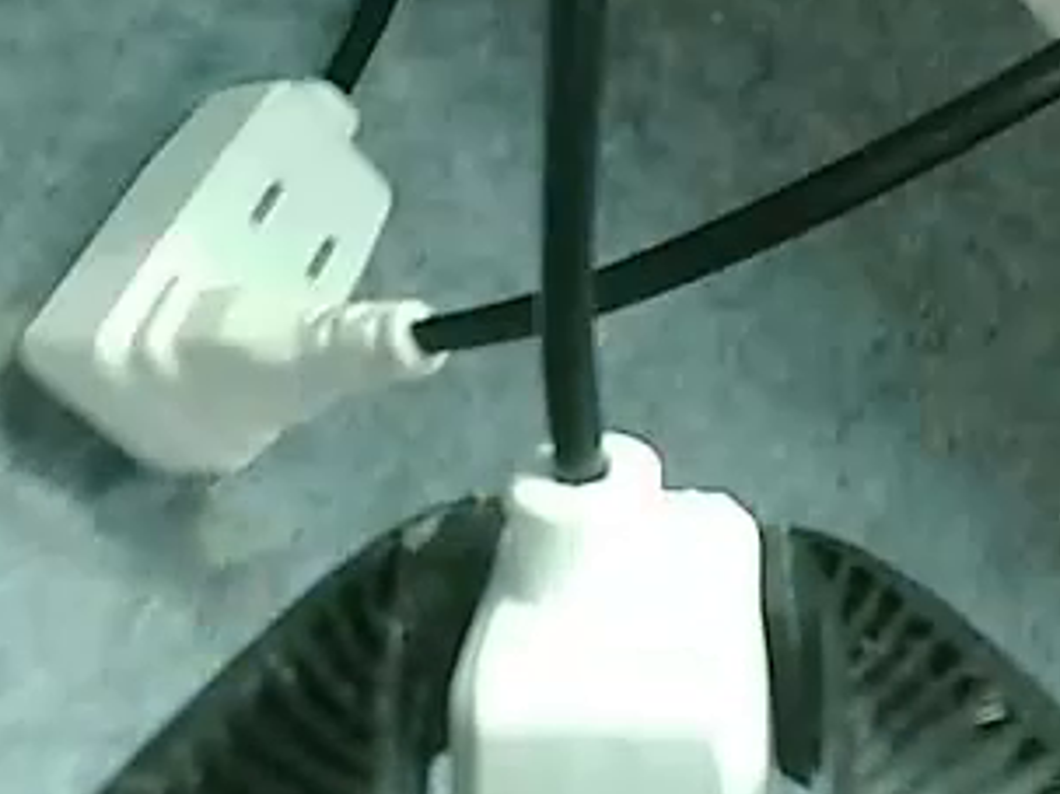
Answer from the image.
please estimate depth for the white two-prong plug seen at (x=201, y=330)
22.2 cm
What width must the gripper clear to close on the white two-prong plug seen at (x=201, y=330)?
5.9 cm
